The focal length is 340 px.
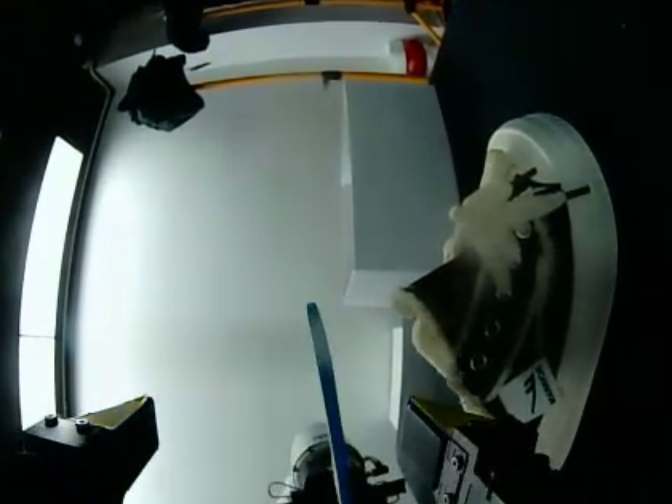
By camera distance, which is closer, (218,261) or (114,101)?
(218,261)

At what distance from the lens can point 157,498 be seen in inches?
55.21

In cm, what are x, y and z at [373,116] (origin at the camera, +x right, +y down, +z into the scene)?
(5.7, -18.9, 44.3)

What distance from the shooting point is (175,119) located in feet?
4.28

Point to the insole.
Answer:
[336, 436]

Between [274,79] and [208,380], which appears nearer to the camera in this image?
[274,79]

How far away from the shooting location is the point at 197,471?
57.39 inches

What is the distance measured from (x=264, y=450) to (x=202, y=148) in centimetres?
175.9

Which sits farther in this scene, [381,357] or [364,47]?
[364,47]

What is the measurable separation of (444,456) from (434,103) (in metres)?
0.48

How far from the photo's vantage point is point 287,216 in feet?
5.78

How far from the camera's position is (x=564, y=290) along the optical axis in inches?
5.94

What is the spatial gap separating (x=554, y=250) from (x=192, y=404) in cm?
182.9

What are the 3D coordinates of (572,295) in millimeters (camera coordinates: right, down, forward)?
(129, 19, 149)

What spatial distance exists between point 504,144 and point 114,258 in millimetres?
2092

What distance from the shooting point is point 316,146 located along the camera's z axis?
1841mm

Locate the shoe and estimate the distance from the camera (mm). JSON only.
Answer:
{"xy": [520, 292], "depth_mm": 160}

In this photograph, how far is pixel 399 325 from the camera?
1.65m

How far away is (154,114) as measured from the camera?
4.222 feet
